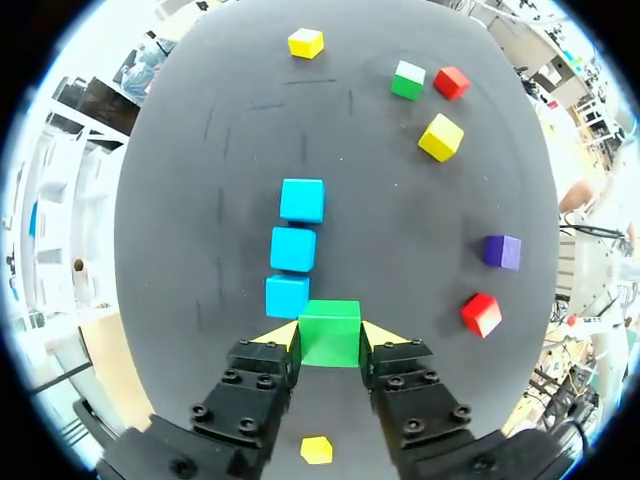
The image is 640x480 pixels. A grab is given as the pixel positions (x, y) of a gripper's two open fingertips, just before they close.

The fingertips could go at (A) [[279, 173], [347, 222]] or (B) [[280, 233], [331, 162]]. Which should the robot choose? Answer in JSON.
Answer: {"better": "A", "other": "blocked"}

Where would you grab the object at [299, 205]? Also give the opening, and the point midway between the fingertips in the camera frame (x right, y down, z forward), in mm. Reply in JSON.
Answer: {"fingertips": [[275, 205], [336, 205]], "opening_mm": 52, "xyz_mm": [-21, -33, 175]}

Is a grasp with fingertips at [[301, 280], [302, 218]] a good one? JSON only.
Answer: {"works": false, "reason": "blocked"}

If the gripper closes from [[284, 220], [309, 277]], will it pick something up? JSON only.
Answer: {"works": false, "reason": "blocked"}

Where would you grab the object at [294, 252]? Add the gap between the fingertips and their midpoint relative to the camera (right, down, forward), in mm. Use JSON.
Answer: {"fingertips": [[267, 247], [328, 250]], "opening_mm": 53, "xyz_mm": [-27, 4, 175]}

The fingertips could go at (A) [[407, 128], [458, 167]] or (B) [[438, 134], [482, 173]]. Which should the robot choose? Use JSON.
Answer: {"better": "A", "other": "finger_hits_object"}

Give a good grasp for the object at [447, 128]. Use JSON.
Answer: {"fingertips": [[415, 125], [457, 157]]}

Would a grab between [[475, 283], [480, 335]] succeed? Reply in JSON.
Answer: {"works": true}

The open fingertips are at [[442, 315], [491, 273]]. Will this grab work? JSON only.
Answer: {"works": false, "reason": "slips"}

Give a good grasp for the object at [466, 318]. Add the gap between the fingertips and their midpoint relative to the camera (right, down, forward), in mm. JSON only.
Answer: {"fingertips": [[450, 331], [496, 289]], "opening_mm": 71, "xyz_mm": [150, 67, 171]}

